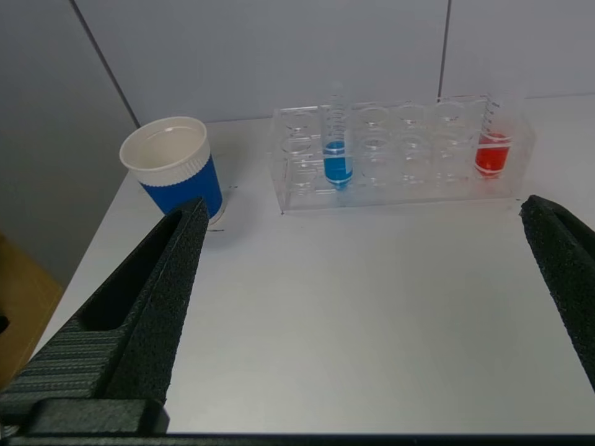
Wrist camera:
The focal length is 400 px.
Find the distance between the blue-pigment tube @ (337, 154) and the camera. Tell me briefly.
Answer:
37.2 cm.
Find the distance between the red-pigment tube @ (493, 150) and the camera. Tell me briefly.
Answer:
35.2 cm.
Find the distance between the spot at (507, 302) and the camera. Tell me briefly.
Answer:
32.0 cm.
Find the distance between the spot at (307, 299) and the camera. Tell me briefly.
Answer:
35.7 cm.
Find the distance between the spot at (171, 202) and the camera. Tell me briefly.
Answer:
38.8 cm.
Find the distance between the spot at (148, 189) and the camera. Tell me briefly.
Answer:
38.3 cm.
